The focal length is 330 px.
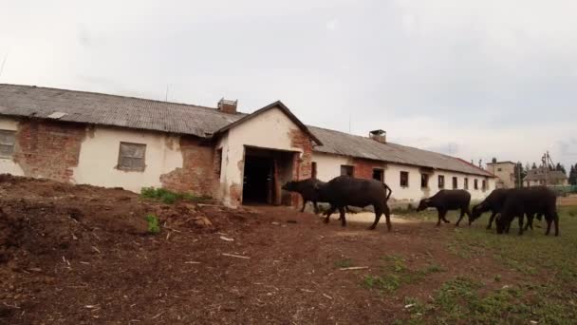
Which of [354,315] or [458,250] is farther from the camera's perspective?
[458,250]

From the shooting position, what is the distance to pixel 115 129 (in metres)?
13.5

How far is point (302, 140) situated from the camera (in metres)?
14.3

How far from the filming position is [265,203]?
52.2 ft

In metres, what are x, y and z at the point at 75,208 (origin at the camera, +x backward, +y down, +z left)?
(-7.30, 1.03, 4.79)

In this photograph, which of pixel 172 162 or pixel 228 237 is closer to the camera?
pixel 228 237

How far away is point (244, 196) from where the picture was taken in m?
19.6

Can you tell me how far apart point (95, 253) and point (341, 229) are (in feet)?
20.8

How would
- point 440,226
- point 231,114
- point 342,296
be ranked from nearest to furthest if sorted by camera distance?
point 342,296
point 440,226
point 231,114

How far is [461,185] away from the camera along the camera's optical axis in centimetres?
2917

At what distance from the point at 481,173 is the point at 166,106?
1166 inches

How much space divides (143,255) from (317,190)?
7.30 m

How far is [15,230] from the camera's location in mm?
5668

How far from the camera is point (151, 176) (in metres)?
13.7

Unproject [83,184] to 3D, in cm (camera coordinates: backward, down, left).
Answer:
(-1278, 88, 804)

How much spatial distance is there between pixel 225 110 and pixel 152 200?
10363mm

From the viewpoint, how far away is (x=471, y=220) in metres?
12.8

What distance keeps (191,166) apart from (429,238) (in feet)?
32.6

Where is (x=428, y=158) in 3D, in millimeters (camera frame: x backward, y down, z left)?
(-28172, -370, -12133)

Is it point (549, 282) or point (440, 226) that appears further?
point (440, 226)

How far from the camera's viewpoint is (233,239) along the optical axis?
23.9 feet

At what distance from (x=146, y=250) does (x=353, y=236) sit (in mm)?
4998

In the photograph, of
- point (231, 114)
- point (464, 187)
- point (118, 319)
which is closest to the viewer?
point (118, 319)
